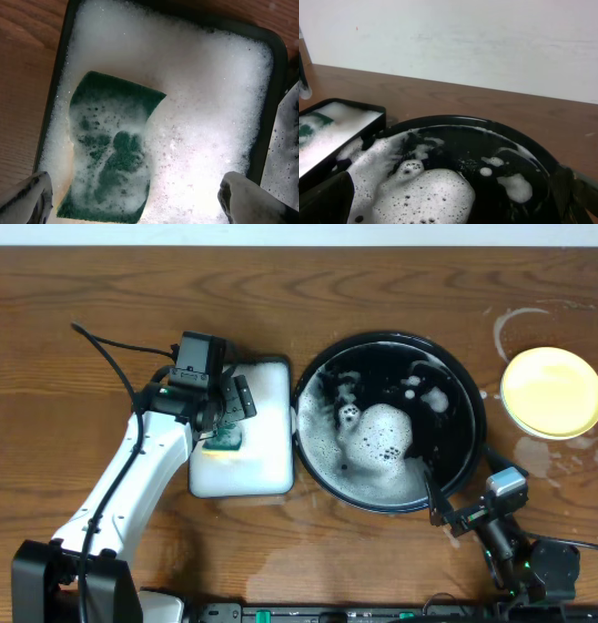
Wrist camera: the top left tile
The sponge seen at (111, 156) sits 159 millimetres from the camera.
Seen from the camera, the spot at pixel (178, 149) lies at a depth of 187 millimetres.
From the viewpoint of this photo, the spot at pixel (16, 30) is 178 millimetres away.
In this image, the depth of the spot at pixel (197, 139) is roughly 190 millimetres.
The spot at pixel (293, 202) has a depth from the camera of 233 millimetres.
The distance from the camera to the spot at pixel (258, 197) is 72 millimetres.
Going straight from the sponge seen at (111, 156) to the spot at pixel (16, 30) covers 145 millimetres.
